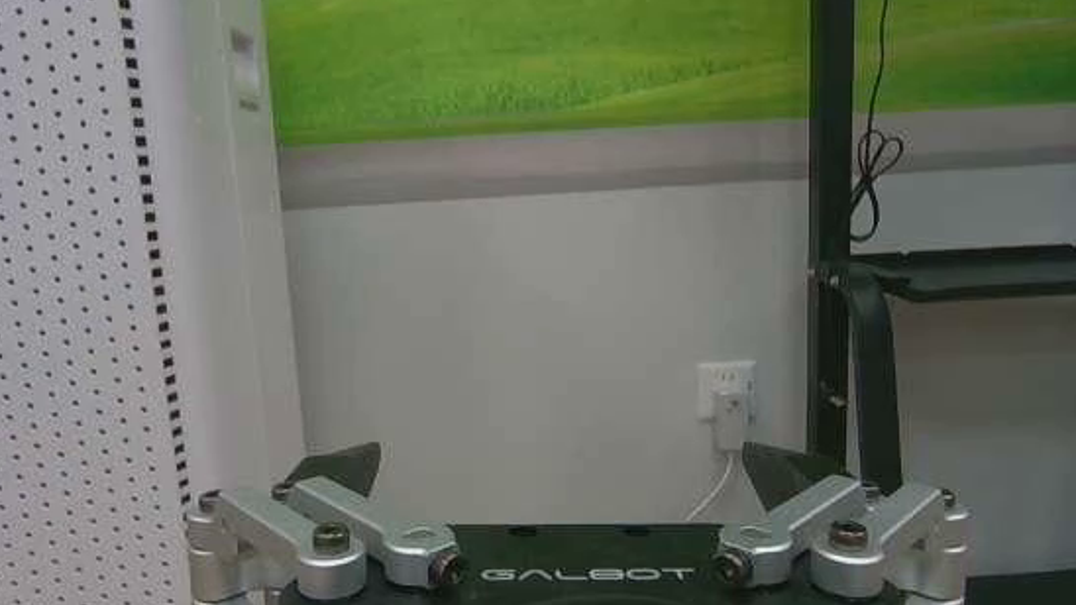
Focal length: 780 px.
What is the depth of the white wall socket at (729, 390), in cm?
114.2
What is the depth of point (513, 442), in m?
1.139
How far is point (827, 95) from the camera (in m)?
0.951
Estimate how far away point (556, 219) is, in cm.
108.7
